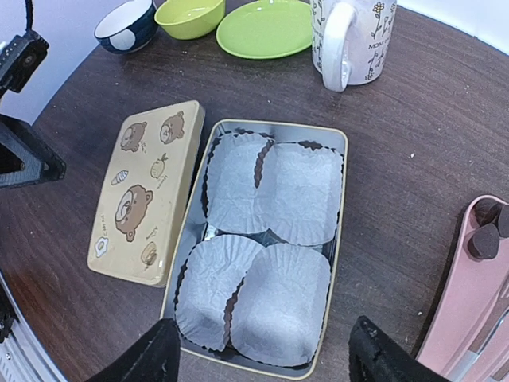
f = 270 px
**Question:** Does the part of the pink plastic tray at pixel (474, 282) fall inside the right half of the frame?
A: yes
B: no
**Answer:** A

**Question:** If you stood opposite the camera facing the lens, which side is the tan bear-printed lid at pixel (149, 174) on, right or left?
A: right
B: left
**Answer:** A

